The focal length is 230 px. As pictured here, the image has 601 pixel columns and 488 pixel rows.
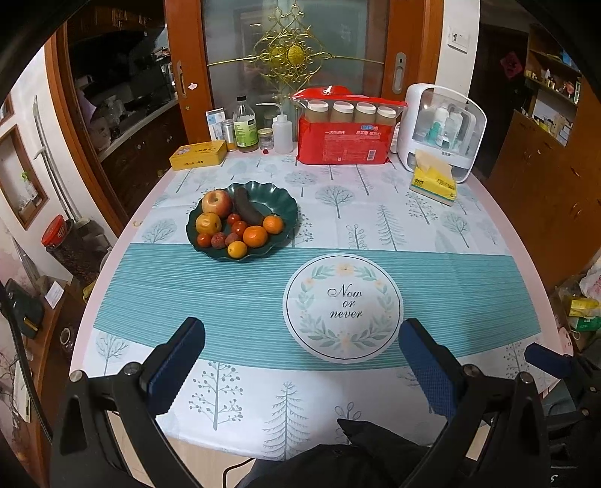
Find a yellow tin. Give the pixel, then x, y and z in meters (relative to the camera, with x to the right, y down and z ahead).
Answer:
[198, 156], at (-0.320, -0.313, 0.639)

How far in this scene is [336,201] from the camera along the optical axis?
0.54m

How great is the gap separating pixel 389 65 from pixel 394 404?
907mm

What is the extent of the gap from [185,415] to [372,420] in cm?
26.9

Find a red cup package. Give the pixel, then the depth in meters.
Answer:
(344,137), 0.572 meters

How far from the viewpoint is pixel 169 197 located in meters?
0.57

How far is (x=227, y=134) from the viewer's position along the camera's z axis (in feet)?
2.25

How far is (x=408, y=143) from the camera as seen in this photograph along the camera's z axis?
574 mm

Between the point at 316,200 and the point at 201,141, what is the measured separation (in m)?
0.58

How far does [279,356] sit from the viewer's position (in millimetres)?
317

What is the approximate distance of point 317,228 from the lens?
0.48 meters

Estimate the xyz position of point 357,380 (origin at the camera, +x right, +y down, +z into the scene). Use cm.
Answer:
(8.5, 18.2, 29.1)

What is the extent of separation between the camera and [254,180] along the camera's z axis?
0.55m

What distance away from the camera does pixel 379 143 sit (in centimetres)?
59.4

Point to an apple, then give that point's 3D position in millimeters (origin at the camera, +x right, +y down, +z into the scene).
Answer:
(217,203), at (-173, -109, 460)

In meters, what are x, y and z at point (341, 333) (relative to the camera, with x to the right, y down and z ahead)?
(0.065, 0.122, 0.339)

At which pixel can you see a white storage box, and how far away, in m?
[440,131], 0.556 m

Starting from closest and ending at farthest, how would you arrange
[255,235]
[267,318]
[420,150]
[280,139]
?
[267,318] → [255,235] → [420,150] → [280,139]

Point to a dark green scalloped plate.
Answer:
(286, 205)

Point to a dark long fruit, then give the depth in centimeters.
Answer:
(247, 210), 46.3 centimeters

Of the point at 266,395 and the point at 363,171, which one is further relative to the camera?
the point at 363,171

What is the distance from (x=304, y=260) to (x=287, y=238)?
6.4 centimetres

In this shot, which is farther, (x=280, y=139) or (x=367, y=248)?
(x=280, y=139)
